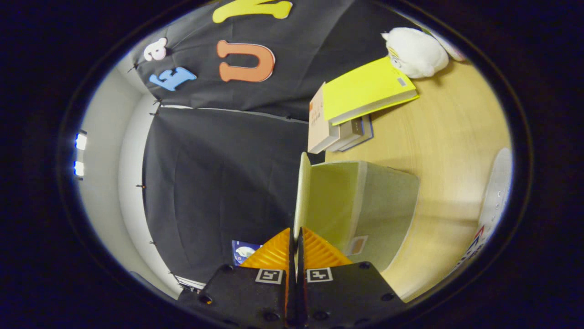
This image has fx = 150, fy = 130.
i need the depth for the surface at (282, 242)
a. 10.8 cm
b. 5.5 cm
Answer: a
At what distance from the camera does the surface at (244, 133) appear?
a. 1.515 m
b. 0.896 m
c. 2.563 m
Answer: b
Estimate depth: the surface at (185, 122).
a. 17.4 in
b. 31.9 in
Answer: b
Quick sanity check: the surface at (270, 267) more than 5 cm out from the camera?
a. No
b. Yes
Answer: b
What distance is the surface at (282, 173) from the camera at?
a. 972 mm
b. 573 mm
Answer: a
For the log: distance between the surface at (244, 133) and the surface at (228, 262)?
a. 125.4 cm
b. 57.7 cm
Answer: a
